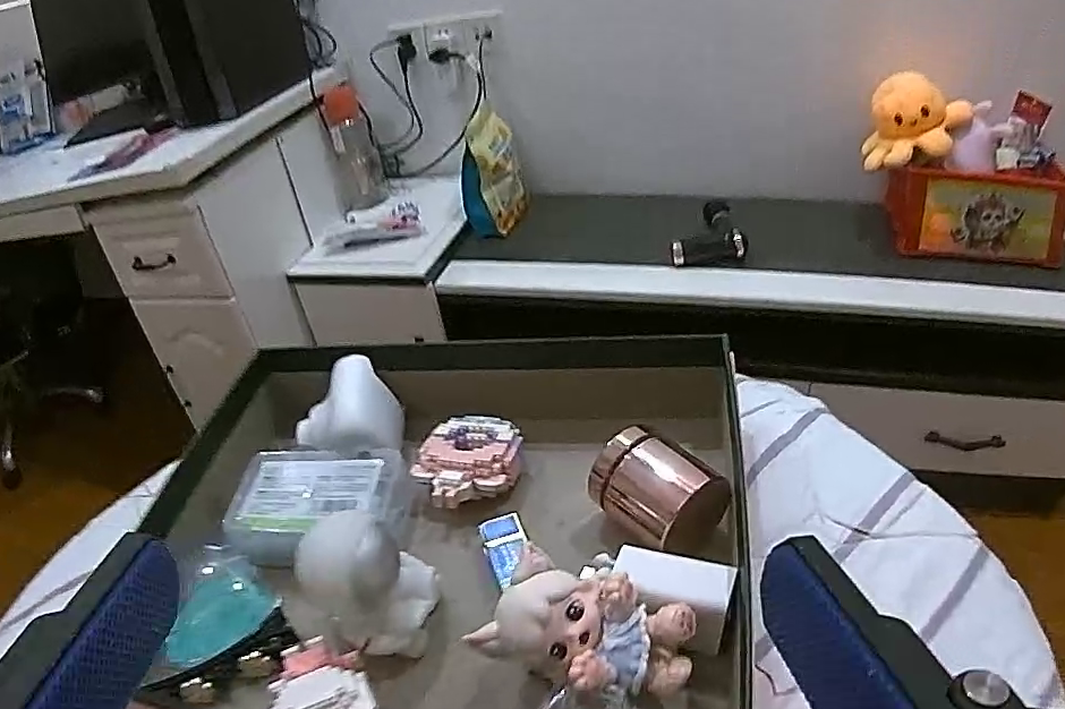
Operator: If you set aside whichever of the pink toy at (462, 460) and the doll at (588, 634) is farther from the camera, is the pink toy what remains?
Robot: no
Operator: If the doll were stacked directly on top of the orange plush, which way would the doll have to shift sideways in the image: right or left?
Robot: right
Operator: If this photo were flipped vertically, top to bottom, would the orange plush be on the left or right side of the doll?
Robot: right
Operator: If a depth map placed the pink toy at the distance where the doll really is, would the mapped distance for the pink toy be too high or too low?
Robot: too low
